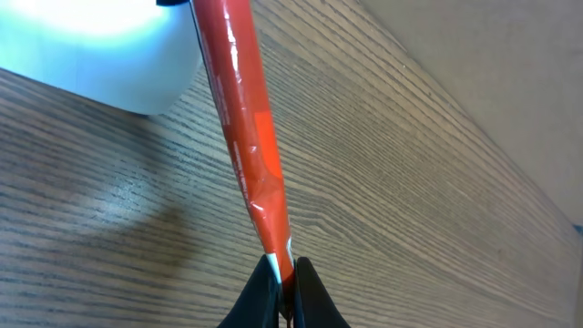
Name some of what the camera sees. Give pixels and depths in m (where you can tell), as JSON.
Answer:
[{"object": "thin red packet", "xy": [246, 118], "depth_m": 0.066}, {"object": "glowing white scanner", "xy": [91, 50]}]

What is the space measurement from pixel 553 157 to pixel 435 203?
0.203 metres

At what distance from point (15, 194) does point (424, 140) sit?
0.279 m

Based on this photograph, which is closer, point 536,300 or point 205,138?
point 205,138

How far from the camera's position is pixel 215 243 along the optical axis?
0.162 metres

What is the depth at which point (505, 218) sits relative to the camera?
0.359m

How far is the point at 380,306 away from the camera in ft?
0.767

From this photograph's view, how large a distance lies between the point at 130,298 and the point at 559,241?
60.4 cm

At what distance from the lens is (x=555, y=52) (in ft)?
0.742

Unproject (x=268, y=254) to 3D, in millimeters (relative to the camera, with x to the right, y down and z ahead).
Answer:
(-5, 25, 79)

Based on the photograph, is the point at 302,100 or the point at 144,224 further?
the point at 302,100

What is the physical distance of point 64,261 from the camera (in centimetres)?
12.5

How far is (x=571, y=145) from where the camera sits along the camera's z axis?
1.066 ft

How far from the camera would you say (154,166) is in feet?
0.477

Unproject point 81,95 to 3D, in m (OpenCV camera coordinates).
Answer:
(-0.090, -0.029, 0.127)

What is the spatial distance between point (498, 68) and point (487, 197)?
150 mm

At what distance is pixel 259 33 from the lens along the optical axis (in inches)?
6.99
